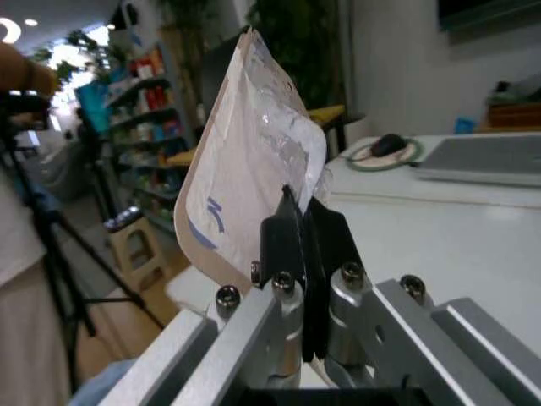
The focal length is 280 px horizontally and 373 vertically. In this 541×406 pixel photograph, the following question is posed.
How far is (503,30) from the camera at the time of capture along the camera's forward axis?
182.2cm

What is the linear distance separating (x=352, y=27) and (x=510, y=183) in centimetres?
238.5

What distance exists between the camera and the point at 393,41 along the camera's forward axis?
232.3 centimetres

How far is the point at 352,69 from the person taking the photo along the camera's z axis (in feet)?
8.76

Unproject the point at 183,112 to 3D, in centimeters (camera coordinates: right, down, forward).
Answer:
(-88.0, -70.9, 280.3)

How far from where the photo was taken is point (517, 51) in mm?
1811

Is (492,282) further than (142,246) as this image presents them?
No

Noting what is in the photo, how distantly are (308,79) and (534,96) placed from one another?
158.0 cm

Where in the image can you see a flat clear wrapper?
(245,170)

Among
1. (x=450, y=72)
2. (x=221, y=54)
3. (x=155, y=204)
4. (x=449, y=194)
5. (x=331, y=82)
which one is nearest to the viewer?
(x=449, y=194)

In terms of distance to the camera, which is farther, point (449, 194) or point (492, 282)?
point (449, 194)

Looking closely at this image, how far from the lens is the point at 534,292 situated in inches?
13.00

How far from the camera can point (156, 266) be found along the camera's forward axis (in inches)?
94.56

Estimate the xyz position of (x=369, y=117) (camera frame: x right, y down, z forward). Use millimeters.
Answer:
(1010, -639, 2701)

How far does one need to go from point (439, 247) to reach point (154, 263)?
2.36m

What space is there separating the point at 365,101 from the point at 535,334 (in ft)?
8.62

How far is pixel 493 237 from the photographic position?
0.42 metres

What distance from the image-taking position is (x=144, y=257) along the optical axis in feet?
8.09
